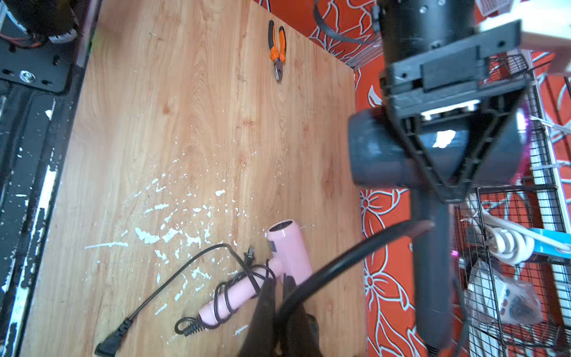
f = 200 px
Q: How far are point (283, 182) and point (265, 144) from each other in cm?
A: 9.6 centimetres
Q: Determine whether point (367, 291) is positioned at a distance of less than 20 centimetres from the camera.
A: No
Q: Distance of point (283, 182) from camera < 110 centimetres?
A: Yes
